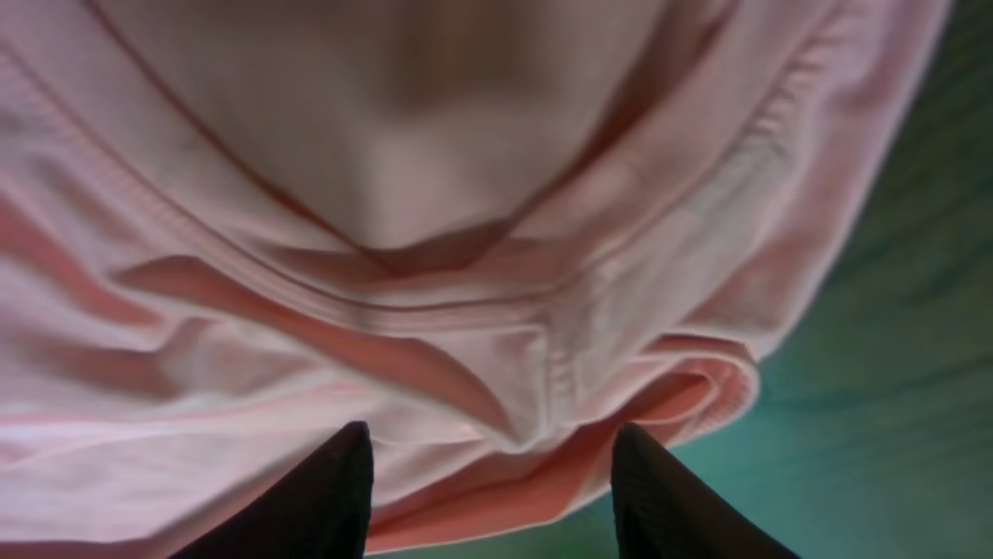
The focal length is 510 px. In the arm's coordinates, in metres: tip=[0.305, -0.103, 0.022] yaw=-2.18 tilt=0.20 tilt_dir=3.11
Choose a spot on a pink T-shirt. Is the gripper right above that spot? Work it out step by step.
Pink T-shirt: pixel (460, 222)
Going straight down, the gripper lands at: (479, 366)
Gap right in the picture ≈ -0.002 m
Gap up in the picture ≈ 0.031 m
Picture right, in the arm's axes = (cos(yaw), sin(yaw)) = (cos(-2.18), sin(-2.18)) = (-0.572, -0.820)
Picture up, in the arm's axes = (-sin(yaw), cos(yaw)) = (0.820, -0.572)
Move = gap right * picture right + gap up * picture up = -0.002 * (-0.572, -0.820) + 0.031 * (0.820, -0.572) = (0.027, -0.016) m
Goal = tip + move = (0.305, -0.103) + (0.027, -0.016) = (0.332, -0.119) m
Length of the move = sqrt(0.027^2 + (-0.016)^2) = 0.031 m
Lined up (within 0.02 m)? 0.031 >= 0.02, so no
